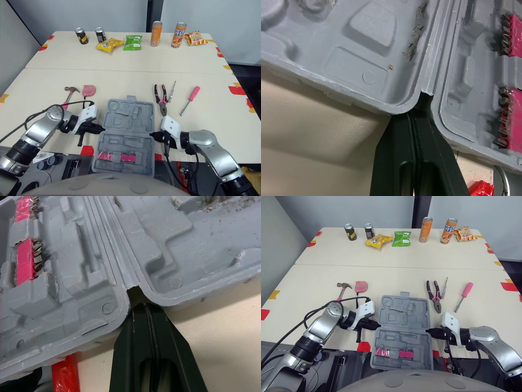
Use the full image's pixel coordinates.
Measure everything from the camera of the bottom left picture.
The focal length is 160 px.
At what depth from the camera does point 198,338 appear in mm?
88

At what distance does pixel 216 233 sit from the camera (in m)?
0.106

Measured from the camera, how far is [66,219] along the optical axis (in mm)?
153

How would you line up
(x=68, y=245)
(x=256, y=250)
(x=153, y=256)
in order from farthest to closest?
(x=68, y=245), (x=153, y=256), (x=256, y=250)

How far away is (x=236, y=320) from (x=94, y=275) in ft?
0.301

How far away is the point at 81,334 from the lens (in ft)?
0.279

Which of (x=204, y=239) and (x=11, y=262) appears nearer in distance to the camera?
(x=204, y=239)

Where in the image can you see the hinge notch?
(132,291)

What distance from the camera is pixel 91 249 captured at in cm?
12.2

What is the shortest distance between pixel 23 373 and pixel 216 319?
4.56 inches

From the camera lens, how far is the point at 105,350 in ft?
0.328

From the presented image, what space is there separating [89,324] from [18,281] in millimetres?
78

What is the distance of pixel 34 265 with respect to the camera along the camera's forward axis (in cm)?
12.8

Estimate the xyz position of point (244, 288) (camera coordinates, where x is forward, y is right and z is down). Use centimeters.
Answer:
(9.1, 6.7, -0.4)

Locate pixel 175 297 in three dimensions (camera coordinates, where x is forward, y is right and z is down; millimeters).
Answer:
(81, 23, 1)

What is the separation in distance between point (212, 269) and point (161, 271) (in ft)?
0.099

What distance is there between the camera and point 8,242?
0.543 feet

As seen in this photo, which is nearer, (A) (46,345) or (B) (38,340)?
(A) (46,345)
